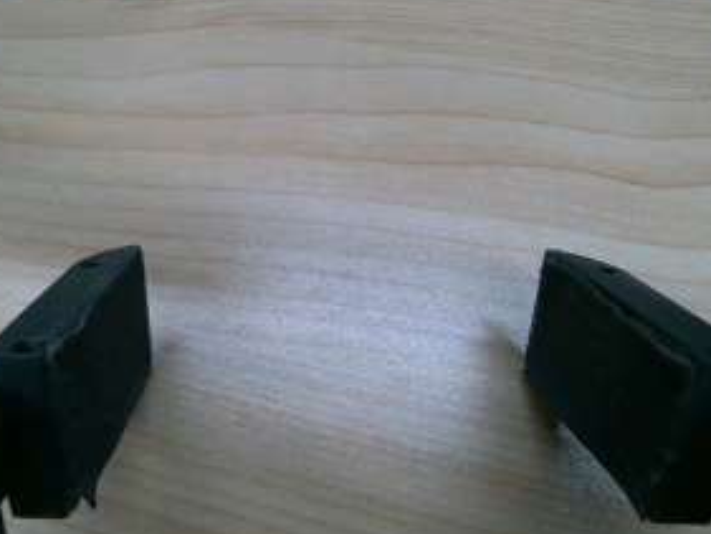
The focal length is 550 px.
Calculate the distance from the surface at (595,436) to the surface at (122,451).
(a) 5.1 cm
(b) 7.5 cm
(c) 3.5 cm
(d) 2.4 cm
b
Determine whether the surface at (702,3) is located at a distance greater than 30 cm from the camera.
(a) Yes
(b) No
b
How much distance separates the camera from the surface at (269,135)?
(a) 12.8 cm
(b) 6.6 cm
a
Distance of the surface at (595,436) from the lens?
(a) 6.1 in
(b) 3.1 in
b
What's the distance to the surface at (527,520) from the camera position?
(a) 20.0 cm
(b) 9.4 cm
b
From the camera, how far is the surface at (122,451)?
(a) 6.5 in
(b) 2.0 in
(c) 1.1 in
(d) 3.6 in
d
